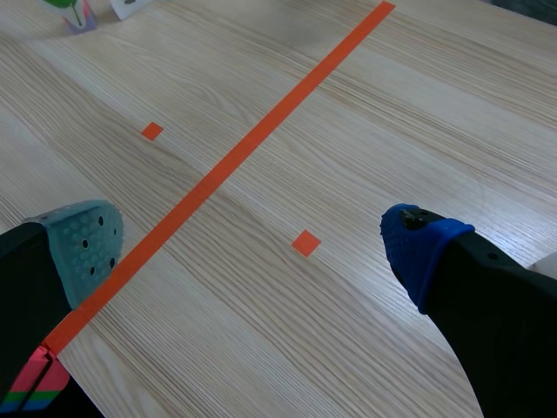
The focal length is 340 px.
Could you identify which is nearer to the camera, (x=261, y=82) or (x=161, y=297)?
(x=161, y=297)

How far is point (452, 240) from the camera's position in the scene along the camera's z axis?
0.086 meters

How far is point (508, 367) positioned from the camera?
0.067 metres

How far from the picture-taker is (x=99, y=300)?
0.999ft

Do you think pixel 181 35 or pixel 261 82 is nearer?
pixel 261 82

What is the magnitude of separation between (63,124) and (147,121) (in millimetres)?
104

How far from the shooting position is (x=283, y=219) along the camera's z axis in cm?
32.7

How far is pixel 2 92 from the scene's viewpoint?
0.430 meters

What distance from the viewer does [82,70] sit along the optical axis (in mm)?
437

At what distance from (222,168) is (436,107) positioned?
242mm

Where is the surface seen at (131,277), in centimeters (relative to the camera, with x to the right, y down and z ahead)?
(-14.0, 6.4, 31.2)

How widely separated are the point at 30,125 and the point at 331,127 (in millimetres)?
356

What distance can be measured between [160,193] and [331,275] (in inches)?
7.46

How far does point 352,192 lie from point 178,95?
23.7 centimetres

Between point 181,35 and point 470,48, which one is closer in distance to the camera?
point 470,48

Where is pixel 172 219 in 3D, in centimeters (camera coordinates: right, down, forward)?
(-10.9, 1.2, 33.4)

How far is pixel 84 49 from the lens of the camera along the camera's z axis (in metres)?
0.456

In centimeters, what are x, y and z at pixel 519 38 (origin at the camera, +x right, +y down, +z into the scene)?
(28.4, -20.4, 40.5)

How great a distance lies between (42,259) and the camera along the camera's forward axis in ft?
0.272

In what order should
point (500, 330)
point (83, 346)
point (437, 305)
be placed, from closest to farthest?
point (500, 330) < point (437, 305) < point (83, 346)

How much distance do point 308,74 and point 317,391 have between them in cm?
33.3

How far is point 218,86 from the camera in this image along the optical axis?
0.407m

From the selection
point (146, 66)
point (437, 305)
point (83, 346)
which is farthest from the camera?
point (146, 66)
